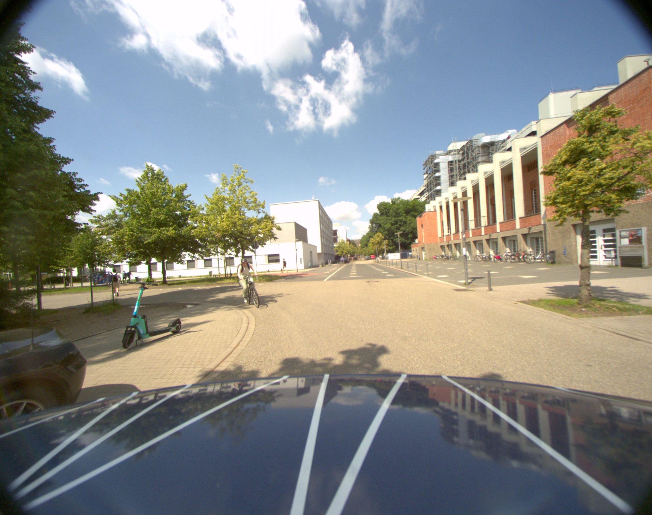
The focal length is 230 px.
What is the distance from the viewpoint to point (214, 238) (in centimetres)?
1618

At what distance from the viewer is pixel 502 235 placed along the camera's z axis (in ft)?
79.2

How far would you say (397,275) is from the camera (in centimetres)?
1749

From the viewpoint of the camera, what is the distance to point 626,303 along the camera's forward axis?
576 cm

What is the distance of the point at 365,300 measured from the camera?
840cm

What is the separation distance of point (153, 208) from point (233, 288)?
895 centimetres

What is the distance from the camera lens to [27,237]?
6023 millimetres

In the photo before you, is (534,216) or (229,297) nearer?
(229,297)

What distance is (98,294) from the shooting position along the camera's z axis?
1718 centimetres

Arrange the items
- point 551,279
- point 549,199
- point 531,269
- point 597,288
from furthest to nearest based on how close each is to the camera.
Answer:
point 531,269, point 551,279, point 597,288, point 549,199

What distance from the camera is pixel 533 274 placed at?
11761 millimetres

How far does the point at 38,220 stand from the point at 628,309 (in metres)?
15.0

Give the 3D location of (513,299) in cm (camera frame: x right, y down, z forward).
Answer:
(585, 125, 720)

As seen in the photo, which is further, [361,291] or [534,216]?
[534,216]

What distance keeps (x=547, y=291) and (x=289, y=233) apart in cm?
3488

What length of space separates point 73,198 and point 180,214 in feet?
35.6

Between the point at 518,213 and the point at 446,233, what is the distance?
57.5 feet

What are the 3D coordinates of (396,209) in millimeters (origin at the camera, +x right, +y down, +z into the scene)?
(21343, -15611, 70604)

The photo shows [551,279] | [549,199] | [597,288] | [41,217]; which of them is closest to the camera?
[549,199]

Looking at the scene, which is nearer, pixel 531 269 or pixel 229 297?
pixel 229 297

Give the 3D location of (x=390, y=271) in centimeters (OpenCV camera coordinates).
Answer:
(583, 107, 2116)

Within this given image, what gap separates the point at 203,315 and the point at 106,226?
51.0 ft

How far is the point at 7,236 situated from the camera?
5.75 metres
